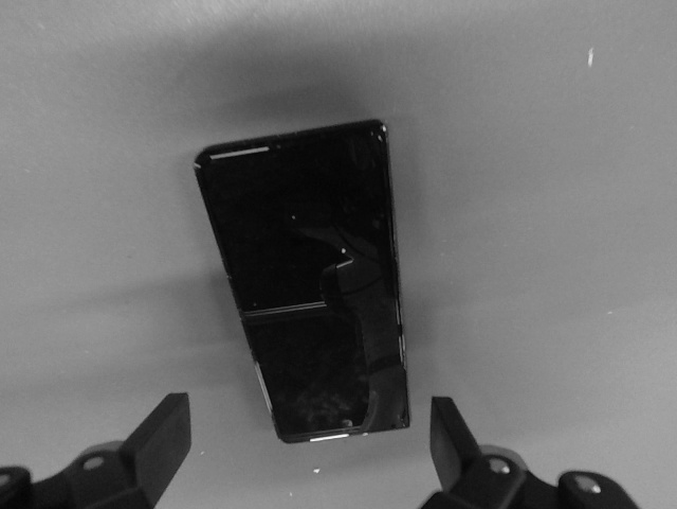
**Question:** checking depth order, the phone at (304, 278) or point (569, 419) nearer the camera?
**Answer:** the phone at (304, 278)

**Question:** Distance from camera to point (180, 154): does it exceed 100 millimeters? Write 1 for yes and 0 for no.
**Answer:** 1

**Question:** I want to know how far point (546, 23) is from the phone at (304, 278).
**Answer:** 128 millimeters

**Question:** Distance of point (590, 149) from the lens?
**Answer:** 164 millimeters

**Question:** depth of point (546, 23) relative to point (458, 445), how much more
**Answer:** 26 millimeters

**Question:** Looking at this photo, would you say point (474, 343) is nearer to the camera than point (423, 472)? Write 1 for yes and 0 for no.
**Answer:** 1

